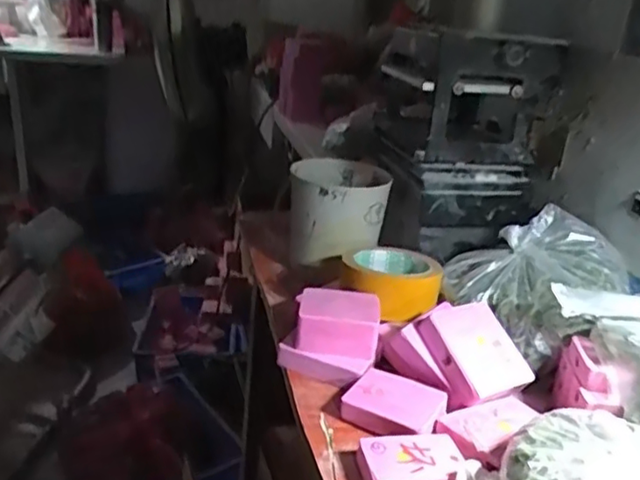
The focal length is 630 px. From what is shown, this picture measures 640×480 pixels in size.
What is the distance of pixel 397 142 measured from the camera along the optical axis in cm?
77.9

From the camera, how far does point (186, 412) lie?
4.474 ft

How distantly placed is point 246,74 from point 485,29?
145.2 centimetres

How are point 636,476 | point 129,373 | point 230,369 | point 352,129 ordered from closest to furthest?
point 636,476, point 352,129, point 230,369, point 129,373

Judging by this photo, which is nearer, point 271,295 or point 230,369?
point 271,295

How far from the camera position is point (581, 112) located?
663 millimetres

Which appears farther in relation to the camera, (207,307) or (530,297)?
(207,307)

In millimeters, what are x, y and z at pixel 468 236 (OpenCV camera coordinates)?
(164, -3, 690)

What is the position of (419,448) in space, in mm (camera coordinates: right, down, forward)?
(69, 144, 432)

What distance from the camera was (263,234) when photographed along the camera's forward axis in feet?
2.662

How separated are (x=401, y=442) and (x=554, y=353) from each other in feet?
0.550

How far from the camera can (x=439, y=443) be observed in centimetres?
44.0

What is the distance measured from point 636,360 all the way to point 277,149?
1320 mm

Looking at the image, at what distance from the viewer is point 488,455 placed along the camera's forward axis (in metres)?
0.422

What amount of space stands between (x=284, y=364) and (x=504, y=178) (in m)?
0.319

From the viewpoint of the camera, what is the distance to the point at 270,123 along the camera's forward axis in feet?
5.285

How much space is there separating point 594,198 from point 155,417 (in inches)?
40.99

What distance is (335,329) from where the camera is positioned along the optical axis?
0.529 meters

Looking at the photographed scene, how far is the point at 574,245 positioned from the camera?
59.1cm

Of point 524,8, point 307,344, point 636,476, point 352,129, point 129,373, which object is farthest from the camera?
point 129,373

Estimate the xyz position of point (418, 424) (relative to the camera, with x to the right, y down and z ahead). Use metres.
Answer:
(0.071, 0.134, 0.455)

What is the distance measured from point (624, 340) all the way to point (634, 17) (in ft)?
1.054
